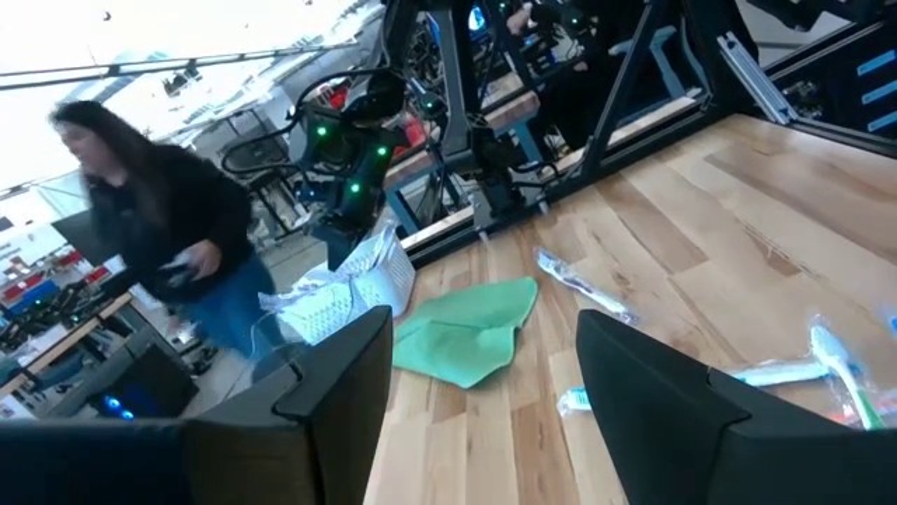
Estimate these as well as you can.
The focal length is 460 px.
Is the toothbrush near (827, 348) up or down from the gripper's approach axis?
down
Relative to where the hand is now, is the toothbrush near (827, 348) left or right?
right
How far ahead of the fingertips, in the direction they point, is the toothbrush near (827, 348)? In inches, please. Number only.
6
